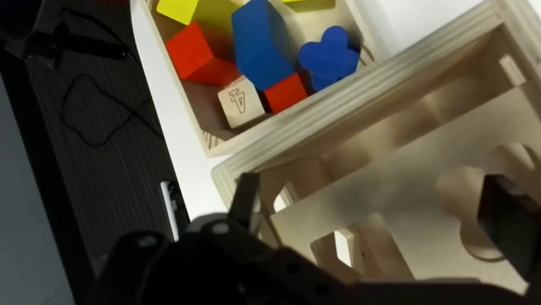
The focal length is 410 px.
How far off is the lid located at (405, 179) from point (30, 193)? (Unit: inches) 58.2 in.
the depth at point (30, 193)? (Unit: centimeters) 137.9 cm.
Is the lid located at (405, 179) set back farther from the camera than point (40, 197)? No.
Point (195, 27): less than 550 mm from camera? Yes.
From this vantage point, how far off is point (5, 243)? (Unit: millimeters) 1264 mm.
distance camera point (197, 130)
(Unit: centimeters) 28.3 cm.
